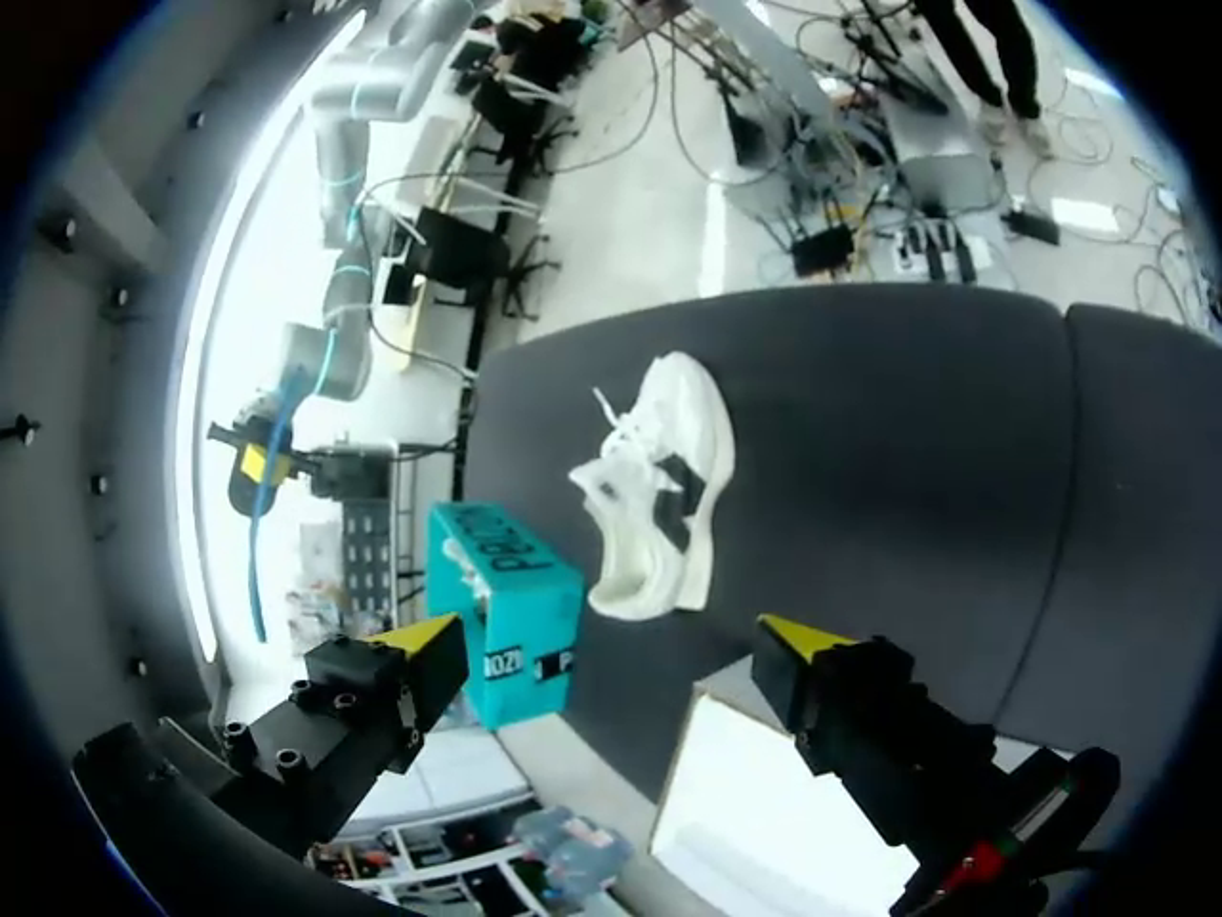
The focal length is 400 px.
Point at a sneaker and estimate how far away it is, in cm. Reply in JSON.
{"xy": [659, 472], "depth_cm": 38.8}
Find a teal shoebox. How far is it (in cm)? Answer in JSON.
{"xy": [516, 597], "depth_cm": 53.5}
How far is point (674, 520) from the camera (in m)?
0.393
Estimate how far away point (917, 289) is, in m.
0.251
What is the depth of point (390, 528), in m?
2.556
